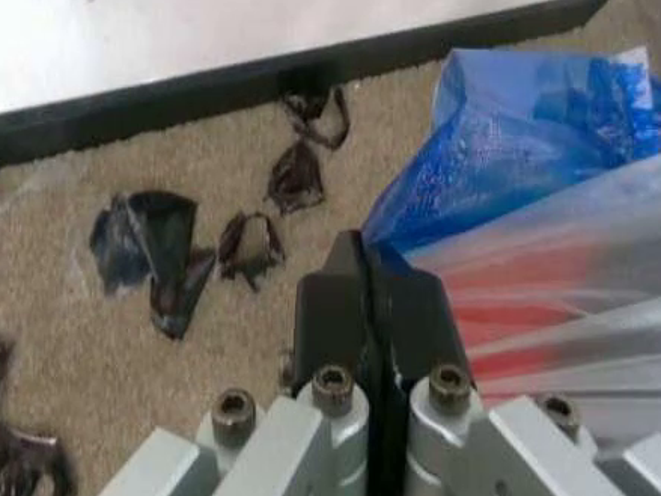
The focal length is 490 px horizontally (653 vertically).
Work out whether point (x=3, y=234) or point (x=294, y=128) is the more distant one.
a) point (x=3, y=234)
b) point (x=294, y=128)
b) point (x=294, y=128)
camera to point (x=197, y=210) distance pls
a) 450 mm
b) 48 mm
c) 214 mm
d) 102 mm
a) 450 mm
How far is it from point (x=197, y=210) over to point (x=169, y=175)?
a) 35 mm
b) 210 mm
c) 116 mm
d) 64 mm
a) 35 mm
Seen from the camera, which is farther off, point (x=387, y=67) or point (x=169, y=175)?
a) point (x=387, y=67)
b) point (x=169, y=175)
a) point (x=387, y=67)
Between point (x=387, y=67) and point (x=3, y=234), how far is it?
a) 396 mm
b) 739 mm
a) 396 mm
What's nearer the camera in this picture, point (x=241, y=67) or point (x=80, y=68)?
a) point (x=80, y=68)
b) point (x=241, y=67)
a) point (x=80, y=68)
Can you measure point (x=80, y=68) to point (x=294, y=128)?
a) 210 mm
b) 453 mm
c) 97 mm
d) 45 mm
a) 210 mm
